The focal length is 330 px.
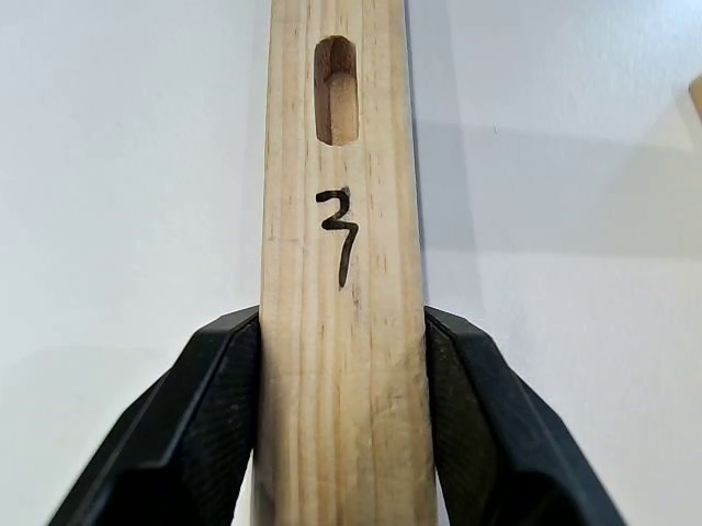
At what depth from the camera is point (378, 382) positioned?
77 mm

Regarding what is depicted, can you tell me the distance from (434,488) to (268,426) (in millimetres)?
40

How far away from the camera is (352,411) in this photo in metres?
0.08

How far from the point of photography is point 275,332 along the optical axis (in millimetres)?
82

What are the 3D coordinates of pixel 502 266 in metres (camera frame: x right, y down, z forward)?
(0.052, -0.007, 0.113)

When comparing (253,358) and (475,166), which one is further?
(475,166)

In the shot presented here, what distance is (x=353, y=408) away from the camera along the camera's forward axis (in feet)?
0.25

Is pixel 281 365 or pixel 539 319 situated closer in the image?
pixel 281 365

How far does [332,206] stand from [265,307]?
0.03 meters

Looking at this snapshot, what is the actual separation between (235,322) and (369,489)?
47mm

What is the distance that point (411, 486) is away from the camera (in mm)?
72

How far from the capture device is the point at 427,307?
0.300 feet

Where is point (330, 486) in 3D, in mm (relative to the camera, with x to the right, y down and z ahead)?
(-4, 43, 73)

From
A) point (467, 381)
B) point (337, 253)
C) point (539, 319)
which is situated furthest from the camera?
point (539, 319)

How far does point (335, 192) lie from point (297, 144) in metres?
0.02

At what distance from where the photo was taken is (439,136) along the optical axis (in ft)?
0.40

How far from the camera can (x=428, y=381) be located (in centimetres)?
7.9

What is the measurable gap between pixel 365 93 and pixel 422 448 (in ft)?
0.31

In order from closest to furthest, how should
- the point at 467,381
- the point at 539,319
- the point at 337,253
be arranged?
the point at 467,381 < the point at 337,253 < the point at 539,319

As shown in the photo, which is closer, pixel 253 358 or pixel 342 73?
pixel 253 358

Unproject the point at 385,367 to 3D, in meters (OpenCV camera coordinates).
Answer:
(0.008, 0.019, 0.078)

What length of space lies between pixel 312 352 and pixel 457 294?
0.06 meters

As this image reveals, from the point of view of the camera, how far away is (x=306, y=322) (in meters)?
0.08
